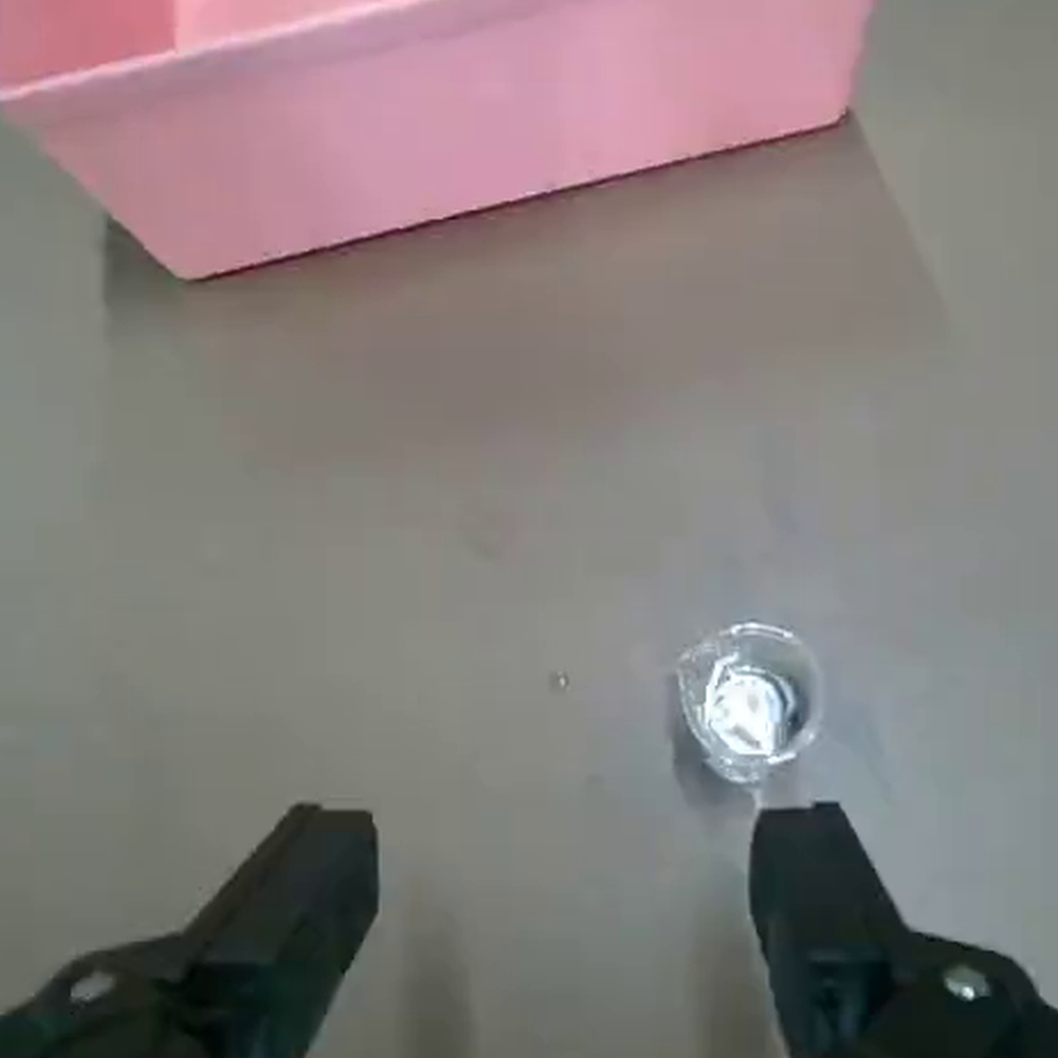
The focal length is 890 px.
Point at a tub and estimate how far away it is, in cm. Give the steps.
Position in the image: (417, 106)
Endpoints: (28, 134), (800, 134)
Apparent size = 800 − 28 = 772 px
True size ≈ 29.1 cm
Depth = focal length × true size / apparent size = 890 × 29.1 / 772 = 33.5 cm
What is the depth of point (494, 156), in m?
0.35
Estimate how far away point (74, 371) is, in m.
0.37
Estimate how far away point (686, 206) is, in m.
0.37
